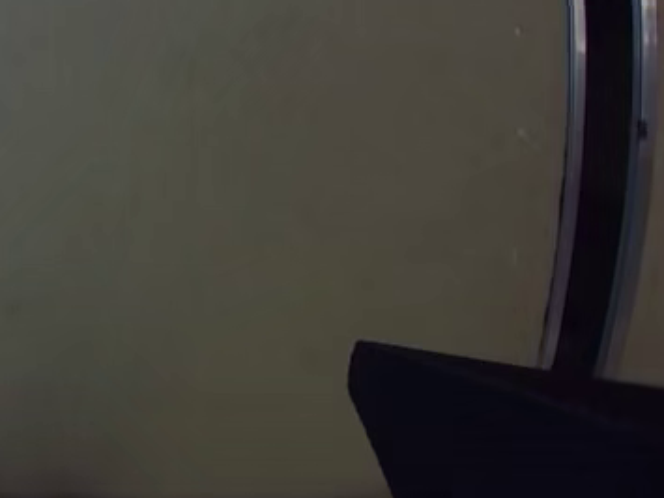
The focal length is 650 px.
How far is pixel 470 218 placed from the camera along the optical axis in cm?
56.7

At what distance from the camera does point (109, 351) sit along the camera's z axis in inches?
19.96

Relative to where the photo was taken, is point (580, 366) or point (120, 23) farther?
point (580, 366)

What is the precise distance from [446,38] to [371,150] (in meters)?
0.119

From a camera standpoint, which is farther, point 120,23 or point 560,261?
point 560,261

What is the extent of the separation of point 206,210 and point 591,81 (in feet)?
1.249

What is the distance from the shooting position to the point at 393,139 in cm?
53.3

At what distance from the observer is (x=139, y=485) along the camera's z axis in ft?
1.767

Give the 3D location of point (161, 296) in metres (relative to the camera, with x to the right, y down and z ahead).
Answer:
(-0.137, 0.040, 0.509)

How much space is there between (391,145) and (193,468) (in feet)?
1.085

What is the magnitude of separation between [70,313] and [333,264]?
22.2 centimetres

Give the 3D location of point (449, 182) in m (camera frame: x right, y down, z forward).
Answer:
(0.104, -0.055, 0.555)

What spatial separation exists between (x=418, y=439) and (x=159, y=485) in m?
0.515

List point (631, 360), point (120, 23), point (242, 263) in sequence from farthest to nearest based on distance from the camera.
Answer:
point (631, 360) → point (242, 263) → point (120, 23)

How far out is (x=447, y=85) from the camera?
53.7 cm

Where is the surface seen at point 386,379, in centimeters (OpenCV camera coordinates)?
(0.9, 2.0, 10.1)

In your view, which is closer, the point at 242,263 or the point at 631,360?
the point at 242,263

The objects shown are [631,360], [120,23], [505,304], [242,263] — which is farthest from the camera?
[631,360]

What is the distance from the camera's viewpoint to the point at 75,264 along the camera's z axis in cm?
48.5

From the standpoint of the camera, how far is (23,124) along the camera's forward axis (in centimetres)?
45.2

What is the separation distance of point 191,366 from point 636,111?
0.481m

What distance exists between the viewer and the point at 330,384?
0.564 metres

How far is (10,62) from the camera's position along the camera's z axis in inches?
17.29
